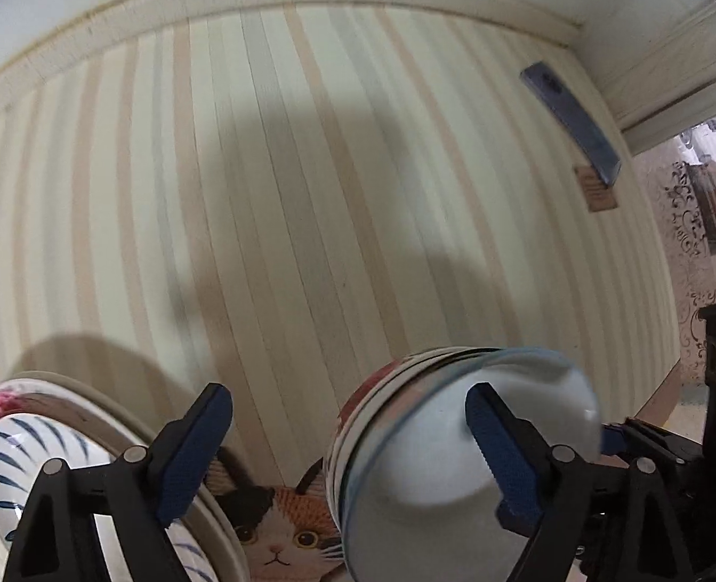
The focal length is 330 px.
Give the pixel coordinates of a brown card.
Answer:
(596, 188)

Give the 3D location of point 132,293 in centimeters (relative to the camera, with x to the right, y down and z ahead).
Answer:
(-12.6, 0.1, 15.1)

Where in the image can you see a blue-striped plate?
(18,464)

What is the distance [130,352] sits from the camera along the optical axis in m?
0.147

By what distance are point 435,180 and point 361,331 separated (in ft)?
0.365

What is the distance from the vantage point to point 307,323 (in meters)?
0.175

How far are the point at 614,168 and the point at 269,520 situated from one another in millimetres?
459

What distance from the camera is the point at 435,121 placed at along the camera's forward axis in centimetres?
21.4

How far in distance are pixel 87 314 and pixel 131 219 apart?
0.206ft

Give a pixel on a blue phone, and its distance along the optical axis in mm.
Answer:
(570, 124), 256 mm

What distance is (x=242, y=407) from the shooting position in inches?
6.30

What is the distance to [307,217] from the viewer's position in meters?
0.182

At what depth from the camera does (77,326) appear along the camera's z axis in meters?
0.139

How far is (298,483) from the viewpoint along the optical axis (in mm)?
161

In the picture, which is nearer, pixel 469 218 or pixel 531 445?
pixel 531 445

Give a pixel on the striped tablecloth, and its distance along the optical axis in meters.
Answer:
(292, 199), 0.181 meters

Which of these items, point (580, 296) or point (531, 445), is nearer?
point (531, 445)

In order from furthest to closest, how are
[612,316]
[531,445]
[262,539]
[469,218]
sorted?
1. [612,316]
2. [469,218]
3. [262,539]
4. [531,445]

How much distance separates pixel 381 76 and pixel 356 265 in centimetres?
15.1

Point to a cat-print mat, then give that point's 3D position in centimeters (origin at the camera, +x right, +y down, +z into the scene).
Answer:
(287, 535), at (-4.1, 14.8, 15.4)

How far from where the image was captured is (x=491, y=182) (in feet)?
0.717

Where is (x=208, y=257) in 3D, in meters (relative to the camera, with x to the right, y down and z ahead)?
(-0.082, -0.018, 0.165)
